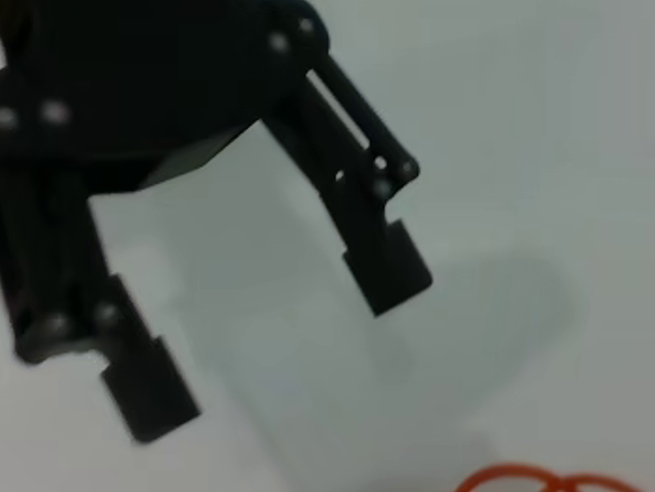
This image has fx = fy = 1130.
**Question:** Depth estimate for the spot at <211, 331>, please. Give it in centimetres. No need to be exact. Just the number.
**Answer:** 47

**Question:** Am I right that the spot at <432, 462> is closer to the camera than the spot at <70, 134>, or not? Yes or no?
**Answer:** no

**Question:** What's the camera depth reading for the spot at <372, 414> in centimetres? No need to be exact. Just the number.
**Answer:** 43

